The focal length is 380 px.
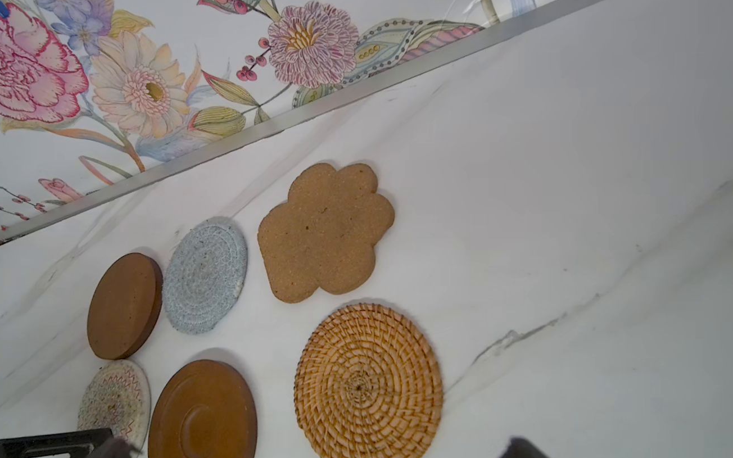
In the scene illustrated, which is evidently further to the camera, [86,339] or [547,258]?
[86,339]

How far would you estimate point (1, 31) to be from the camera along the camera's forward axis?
0.318 m

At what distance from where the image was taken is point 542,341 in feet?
0.777

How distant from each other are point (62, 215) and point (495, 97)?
62.1 cm

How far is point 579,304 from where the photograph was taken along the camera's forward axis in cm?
23.8

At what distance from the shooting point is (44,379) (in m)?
0.388

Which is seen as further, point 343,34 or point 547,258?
point 343,34

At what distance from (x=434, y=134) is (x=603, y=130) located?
109 mm

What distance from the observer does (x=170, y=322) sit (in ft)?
1.116

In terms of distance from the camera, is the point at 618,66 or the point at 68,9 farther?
the point at 68,9

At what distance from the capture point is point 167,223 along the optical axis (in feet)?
1.327

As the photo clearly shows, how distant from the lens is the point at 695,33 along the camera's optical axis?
0.903 feet

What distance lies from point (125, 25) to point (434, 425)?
0.400 metres

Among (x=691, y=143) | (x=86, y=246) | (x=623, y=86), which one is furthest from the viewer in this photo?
(x=86, y=246)

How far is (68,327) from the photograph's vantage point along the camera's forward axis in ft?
1.329

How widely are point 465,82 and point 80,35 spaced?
0.352 metres

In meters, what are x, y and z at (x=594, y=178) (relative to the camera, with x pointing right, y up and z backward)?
(0.140, 0.028, -0.262)

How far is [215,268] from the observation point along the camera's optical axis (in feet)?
1.122

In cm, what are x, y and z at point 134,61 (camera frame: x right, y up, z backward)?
(-23.4, 15.6, -35.8)

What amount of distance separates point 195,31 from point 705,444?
1.443 ft

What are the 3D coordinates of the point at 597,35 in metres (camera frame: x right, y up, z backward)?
(0.158, 0.125, -0.299)

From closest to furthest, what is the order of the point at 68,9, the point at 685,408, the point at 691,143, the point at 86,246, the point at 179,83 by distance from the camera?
the point at 685,408, the point at 691,143, the point at 68,9, the point at 179,83, the point at 86,246

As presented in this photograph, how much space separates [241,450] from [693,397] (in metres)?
0.269
